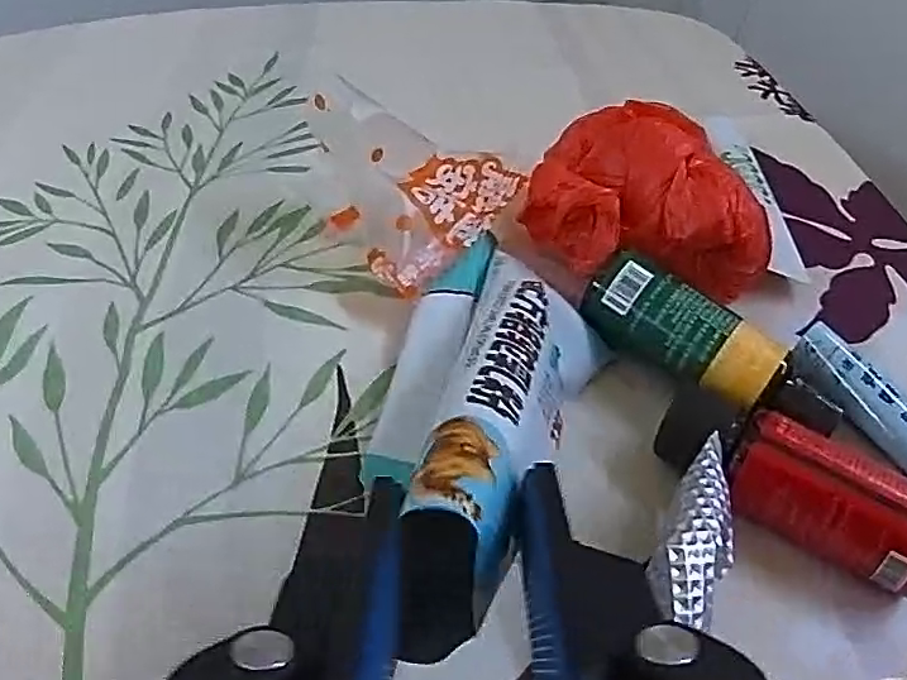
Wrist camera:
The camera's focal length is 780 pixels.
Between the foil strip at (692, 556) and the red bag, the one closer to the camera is the foil strip.
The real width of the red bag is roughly 6.6 centimeters.
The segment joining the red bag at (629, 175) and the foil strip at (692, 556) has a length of 10.7 centimeters.
